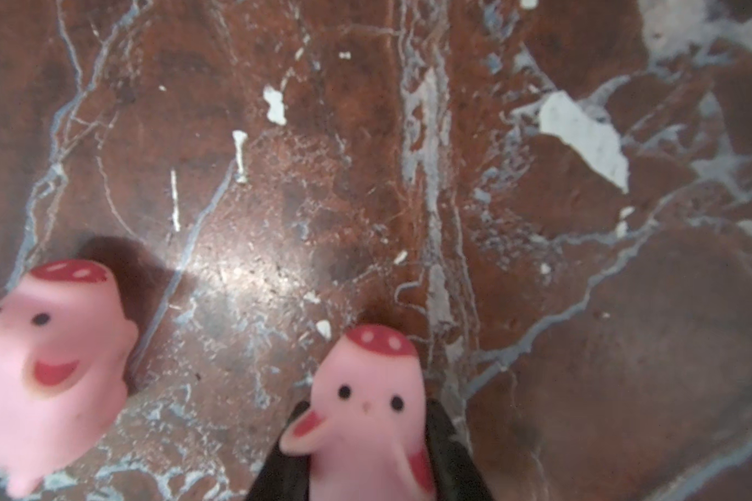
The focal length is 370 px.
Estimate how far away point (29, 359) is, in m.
0.079
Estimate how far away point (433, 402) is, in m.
0.089
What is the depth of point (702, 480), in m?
0.098
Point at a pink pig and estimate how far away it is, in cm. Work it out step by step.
Location: (49, 348)
Edge pixels: (0, 301), (99, 438)
Span in the image = √((99 − 0)² + (438 − 301)²) = 169 px
Actual span ≈ 3.9 cm
Depth = focal length × actual span ÷ span in the image = 370 × 3.9 ÷ 169 = 8.5 cm
